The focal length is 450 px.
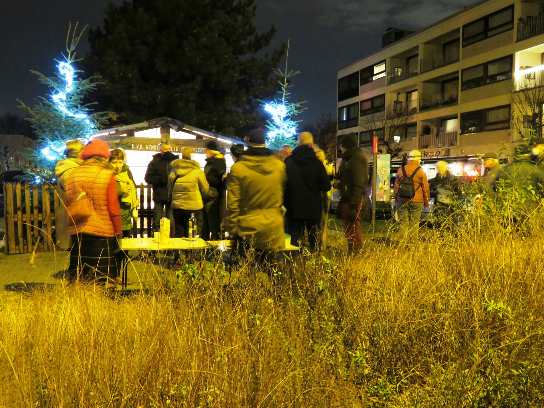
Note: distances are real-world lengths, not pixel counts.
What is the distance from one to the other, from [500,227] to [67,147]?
17.0 feet

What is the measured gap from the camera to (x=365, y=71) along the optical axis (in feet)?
152

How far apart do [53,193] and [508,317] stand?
8397mm

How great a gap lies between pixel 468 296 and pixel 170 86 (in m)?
19.7

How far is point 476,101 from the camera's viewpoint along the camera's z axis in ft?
106

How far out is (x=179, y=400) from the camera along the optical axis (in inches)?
88.3

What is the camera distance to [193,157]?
43.1 feet

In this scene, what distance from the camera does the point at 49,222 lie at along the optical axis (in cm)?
840

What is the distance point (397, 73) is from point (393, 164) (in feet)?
39.9

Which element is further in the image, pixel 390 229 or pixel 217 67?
pixel 217 67

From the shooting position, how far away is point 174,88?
20.6 meters

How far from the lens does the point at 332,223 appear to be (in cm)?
1246

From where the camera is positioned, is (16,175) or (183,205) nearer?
(183,205)

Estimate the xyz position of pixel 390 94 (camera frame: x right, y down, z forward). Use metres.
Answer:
(11.10, -10.29, 42.26)

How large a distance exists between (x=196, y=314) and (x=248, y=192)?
5.10ft

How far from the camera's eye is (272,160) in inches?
172

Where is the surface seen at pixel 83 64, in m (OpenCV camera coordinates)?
(-9.19, -6.79, 21.82)

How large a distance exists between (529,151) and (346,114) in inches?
1711

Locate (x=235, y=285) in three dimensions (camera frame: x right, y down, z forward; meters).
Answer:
(-0.32, 0.72, 3.96)

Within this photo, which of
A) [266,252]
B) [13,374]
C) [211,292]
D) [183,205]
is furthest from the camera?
[183,205]

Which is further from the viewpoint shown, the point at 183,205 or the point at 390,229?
the point at 183,205

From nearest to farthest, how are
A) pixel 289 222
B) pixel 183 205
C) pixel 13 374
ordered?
pixel 13 374 < pixel 289 222 < pixel 183 205

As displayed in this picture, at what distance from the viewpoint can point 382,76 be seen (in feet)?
142
